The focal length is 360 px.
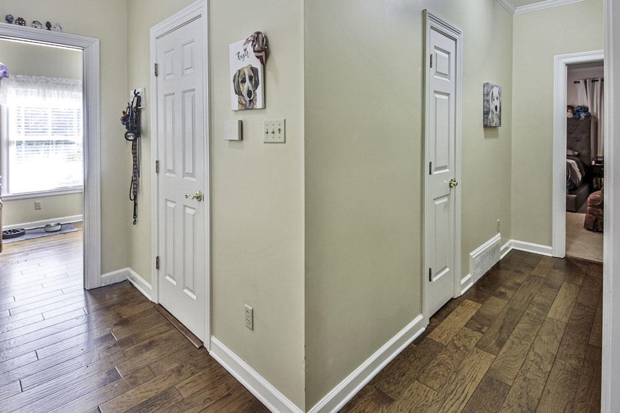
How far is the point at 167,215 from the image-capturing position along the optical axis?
2.57m

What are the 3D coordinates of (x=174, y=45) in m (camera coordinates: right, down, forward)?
(-0.89, -1.06, 2.36)

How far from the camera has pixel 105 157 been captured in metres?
3.05

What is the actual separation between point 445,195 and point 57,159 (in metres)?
5.53

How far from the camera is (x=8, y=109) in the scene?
15.9ft

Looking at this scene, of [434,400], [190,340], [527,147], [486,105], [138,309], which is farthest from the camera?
[527,147]

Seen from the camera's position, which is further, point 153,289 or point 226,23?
point 153,289

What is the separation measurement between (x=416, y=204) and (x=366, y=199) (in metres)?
0.57

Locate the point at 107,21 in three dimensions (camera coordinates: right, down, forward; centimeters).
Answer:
(-167, -152, 297)

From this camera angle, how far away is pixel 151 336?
7.68 feet

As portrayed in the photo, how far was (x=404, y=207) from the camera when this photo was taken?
215cm

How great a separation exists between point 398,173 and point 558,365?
1402mm

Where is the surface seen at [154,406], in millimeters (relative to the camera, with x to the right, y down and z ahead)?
(-743, 958, 1725)

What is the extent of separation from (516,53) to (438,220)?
8.45 feet

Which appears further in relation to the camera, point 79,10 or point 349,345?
point 79,10

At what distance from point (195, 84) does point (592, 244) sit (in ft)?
15.3

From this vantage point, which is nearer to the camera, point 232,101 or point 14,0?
point 232,101

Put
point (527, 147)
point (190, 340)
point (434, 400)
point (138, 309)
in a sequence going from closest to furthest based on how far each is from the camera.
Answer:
point (434, 400) < point (190, 340) < point (138, 309) < point (527, 147)

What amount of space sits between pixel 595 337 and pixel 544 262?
1582 mm

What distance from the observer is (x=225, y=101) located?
1891 mm

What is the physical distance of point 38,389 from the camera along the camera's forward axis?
6.07 ft

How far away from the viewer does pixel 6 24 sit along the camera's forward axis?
8.31 feet

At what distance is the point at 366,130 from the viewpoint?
5.91 ft
